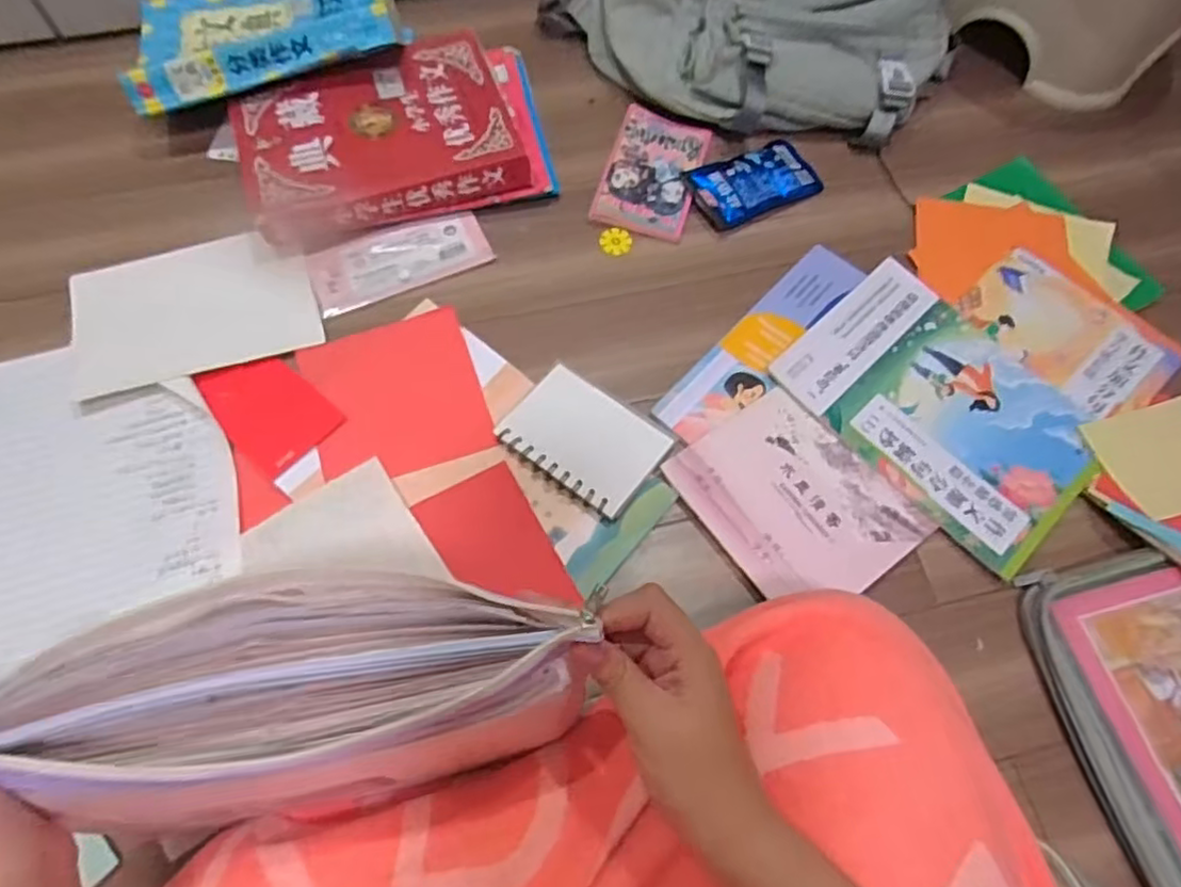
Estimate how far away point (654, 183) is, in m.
0.737
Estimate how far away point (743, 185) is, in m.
0.734
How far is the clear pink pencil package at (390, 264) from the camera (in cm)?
68.8
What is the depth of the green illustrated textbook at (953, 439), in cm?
62.5
